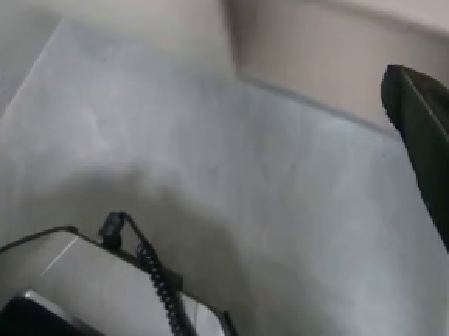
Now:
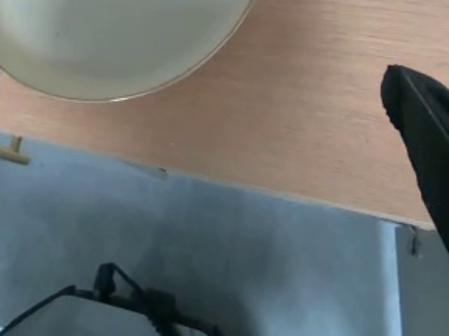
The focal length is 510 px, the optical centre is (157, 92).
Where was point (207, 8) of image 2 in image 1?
out of view
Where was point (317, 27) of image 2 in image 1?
out of view
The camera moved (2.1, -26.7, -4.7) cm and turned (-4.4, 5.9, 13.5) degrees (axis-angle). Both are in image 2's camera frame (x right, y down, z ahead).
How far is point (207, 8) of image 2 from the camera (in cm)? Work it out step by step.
Same point in image 1: out of view, so can't triangulate
Estimated depth ≈ 25.4 cm
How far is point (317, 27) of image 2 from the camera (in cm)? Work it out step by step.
Same point in image 1: out of view, so can't triangulate
Estimated depth ≈ 23.8 cm
